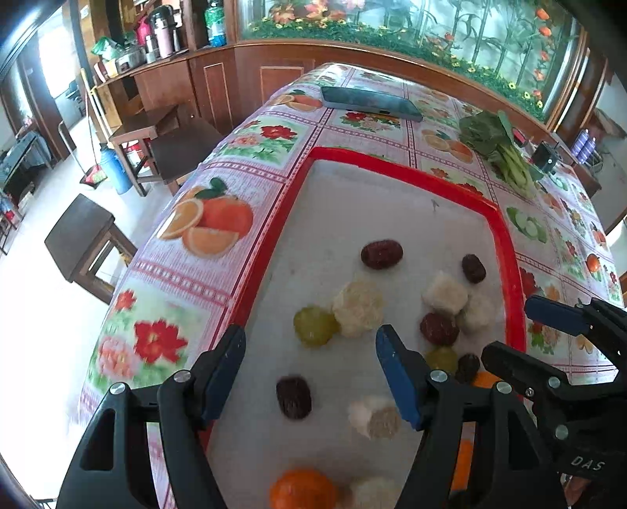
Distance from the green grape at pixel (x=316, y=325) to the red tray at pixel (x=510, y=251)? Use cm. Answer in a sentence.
As the crow flies, the red tray at pixel (x=510, y=251) to the green grape at pixel (x=316, y=325) is 18.6 centimetres.
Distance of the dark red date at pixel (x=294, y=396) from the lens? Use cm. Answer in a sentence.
In camera coordinates, the dark red date at pixel (x=294, y=396) has a depth of 11.7 centimetres.
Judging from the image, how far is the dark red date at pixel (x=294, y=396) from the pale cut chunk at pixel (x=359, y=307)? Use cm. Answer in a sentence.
The dark red date at pixel (x=294, y=396) and the pale cut chunk at pixel (x=359, y=307) are 6.0 centimetres apart.
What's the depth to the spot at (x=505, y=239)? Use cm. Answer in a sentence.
In camera coordinates, the spot at (x=505, y=239) has a depth of 17.2 centimetres.
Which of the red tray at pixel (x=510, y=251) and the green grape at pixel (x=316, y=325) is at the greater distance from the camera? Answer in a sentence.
Between the red tray at pixel (x=510, y=251) and the green grape at pixel (x=316, y=325), the more distant from the lens is the red tray.
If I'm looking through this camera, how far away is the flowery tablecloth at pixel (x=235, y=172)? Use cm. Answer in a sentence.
The flowery tablecloth at pixel (x=235, y=172) appears at a camera distance of 20.8 centimetres.
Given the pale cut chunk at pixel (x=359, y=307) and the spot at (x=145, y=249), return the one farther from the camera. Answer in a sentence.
Checking the pale cut chunk at pixel (x=359, y=307) against the spot at (x=145, y=249), the farther from the camera turns out to be the spot at (x=145, y=249).
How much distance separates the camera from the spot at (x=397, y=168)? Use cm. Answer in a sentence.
The distance between the lens and the spot at (x=397, y=168) is 19.7 centimetres.
